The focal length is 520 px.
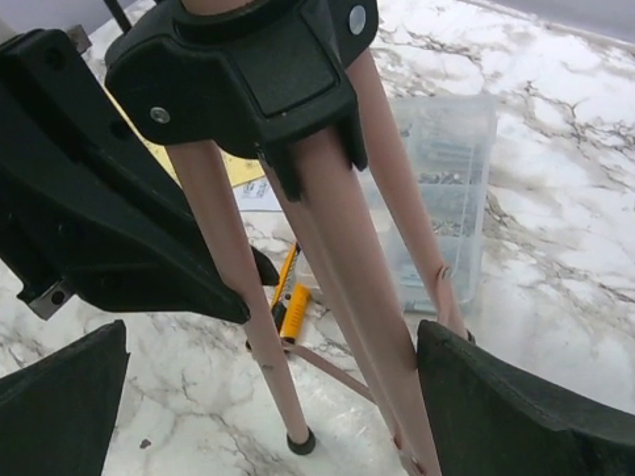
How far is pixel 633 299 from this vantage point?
1.222 feet

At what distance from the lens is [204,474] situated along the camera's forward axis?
0.371 m

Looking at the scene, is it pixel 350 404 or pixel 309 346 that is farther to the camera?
pixel 309 346

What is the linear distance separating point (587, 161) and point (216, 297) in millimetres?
387

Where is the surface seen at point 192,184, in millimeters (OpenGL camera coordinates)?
(-36, 15, -148)

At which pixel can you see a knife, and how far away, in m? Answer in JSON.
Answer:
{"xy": [292, 309], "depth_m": 0.417}

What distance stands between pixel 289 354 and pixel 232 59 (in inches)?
12.99

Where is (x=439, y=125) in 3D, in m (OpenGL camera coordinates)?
(0.114, 0.105, -0.497)

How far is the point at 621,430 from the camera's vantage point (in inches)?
2.80

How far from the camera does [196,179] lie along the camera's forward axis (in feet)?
0.478

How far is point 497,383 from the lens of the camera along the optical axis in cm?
9.6

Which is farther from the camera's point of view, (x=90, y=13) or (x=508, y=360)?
(x=90, y=13)

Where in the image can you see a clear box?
(450,158)

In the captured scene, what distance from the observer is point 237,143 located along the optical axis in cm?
12.0

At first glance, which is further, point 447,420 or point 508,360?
point 508,360

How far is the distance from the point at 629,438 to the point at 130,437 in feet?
1.351

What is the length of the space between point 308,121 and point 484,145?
0.376m

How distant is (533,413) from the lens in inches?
3.19

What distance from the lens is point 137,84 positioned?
0.401 feet
